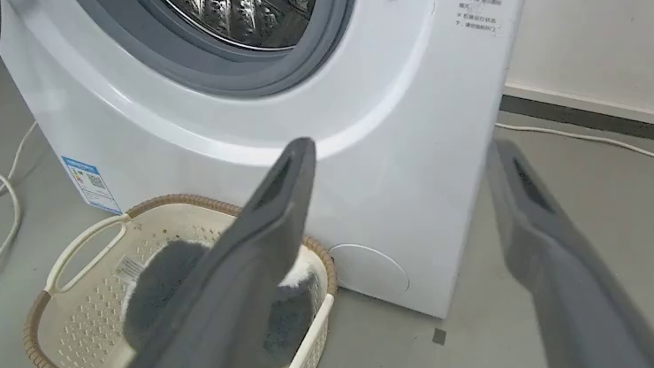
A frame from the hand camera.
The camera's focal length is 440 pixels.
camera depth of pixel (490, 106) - 33.5 centimetres.
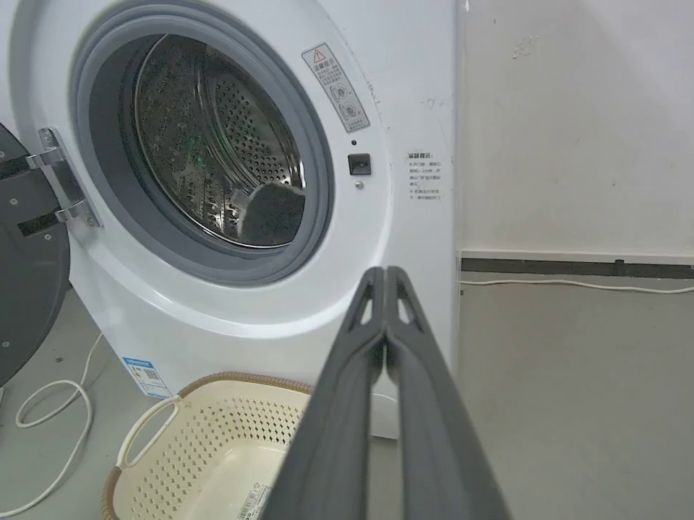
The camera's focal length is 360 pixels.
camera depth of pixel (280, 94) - 34.7 centimetres.
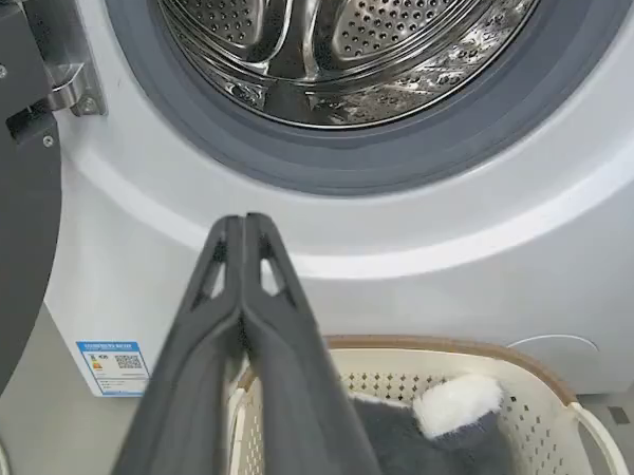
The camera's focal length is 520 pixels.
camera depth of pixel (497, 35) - 44.2 centimetres.
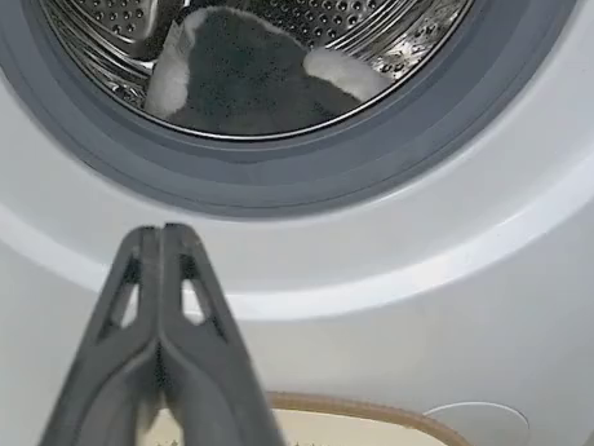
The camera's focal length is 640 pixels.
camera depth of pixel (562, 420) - 58.5 centimetres.
